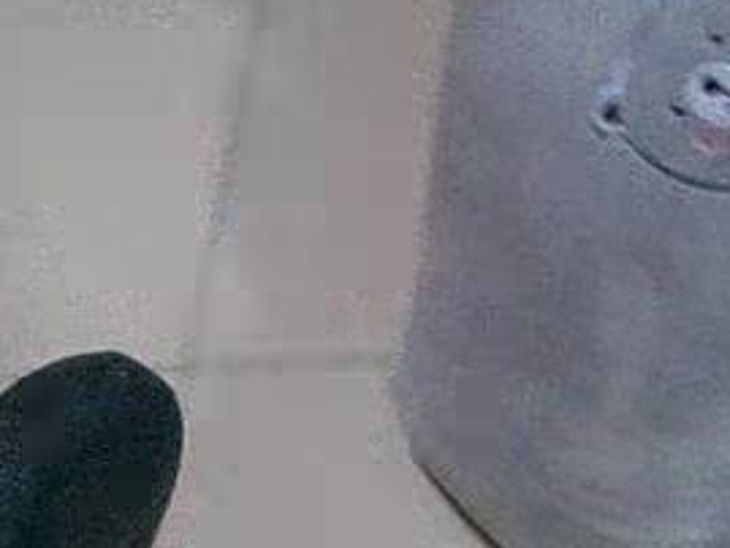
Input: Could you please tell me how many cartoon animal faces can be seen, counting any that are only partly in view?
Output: Just one
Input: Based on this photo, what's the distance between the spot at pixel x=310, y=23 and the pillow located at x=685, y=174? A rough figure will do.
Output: 60 cm
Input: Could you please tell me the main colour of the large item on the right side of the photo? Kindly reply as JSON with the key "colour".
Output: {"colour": "grey"}
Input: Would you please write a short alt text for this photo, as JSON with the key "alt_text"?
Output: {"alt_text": "A grey item with a cartoon animal face on a pale surface, with a dark rounded shape in the lower left corner."}
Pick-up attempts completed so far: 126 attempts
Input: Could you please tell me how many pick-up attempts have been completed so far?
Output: 126 attempts
